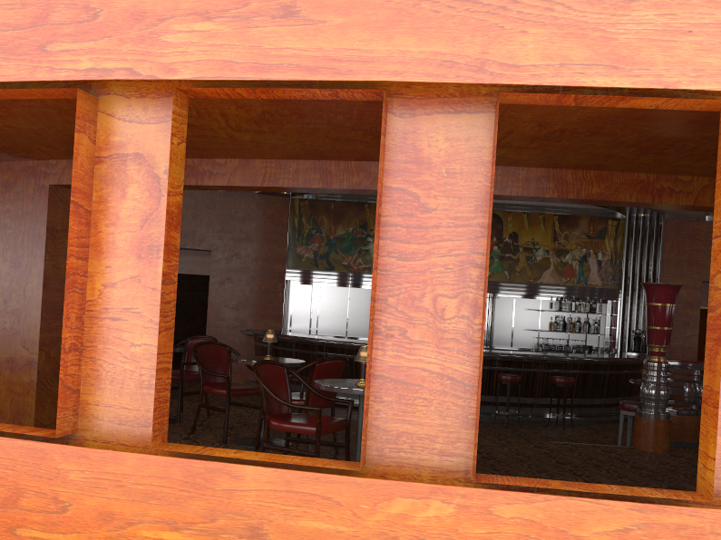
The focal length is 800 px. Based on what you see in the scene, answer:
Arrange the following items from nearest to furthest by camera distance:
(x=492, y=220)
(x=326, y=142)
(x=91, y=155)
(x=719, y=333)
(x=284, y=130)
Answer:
(x=719, y=333) → (x=91, y=155) → (x=284, y=130) → (x=326, y=142) → (x=492, y=220)

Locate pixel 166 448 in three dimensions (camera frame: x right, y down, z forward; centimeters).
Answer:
(-77, 71, 315)

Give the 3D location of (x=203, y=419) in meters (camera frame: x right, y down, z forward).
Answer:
(-1.55, 1.48, 7.81)

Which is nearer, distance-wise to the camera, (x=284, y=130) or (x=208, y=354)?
(x=284, y=130)

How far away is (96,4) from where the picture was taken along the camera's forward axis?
3208mm

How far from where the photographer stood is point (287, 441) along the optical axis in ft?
18.2

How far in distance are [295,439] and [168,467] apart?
2537 mm

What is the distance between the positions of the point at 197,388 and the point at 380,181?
444 inches

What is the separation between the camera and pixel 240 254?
14.7 metres

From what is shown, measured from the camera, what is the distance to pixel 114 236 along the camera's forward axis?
133 inches

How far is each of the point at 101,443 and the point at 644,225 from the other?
13456mm

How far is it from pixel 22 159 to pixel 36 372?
1.76 metres

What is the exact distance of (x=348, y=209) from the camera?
15.1 m

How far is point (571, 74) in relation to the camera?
295 centimetres

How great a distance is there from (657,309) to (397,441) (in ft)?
17.9

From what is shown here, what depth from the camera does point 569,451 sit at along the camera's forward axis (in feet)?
24.5

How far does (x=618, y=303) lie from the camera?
15245mm

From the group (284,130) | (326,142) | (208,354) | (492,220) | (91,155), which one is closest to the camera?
(91,155)

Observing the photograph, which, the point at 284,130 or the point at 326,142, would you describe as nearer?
the point at 284,130

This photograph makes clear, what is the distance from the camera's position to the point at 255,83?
3.30m

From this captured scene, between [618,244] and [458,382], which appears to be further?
[618,244]

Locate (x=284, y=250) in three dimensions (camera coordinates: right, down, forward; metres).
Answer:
(-1.42, -0.36, 14.98)

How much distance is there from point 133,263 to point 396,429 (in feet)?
4.26
